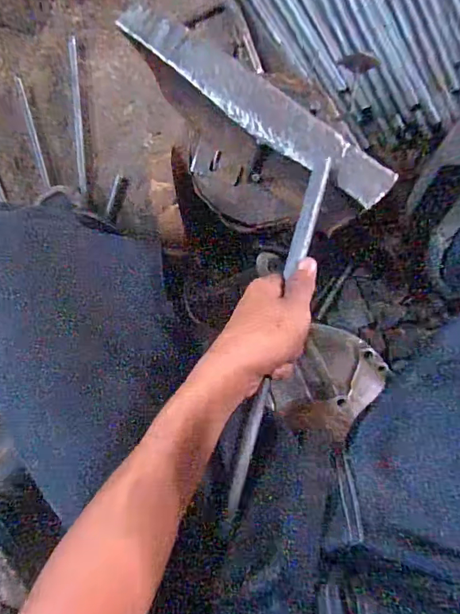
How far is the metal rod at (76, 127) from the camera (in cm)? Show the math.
Edge pixels: (70, 37), (83, 198)
Physical span: about 27.4 cm
Span in pixels = sqrt((83 - 70)^2 + (198 - 37)^2) = 162 px
Focal length: about 450 px
Distance from the camera = focal length * physical span / span in pixels = 450 * 27.4 / 162 = 76.1 cm
